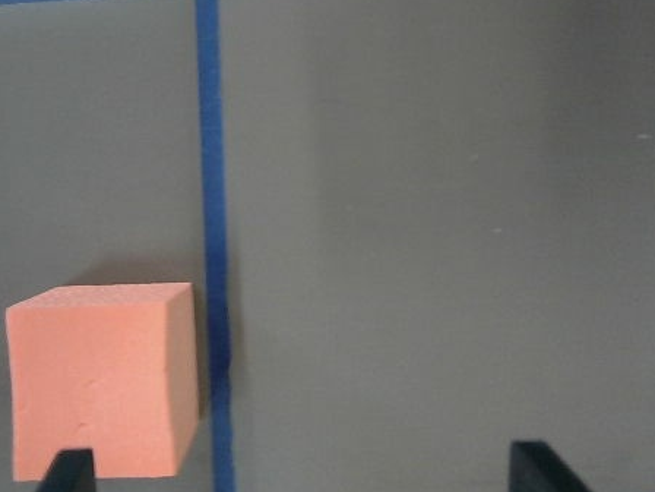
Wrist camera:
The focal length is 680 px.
Prompt: how far left right up down to get on the orange block
A: 6.3 cm left, 0.1 cm up
B: 6.3 cm right, 0.1 cm up
Response: A

Prompt: gripper pushed 10 cm where it points... still short of the orange block?
A: Yes
B: No
Response: B

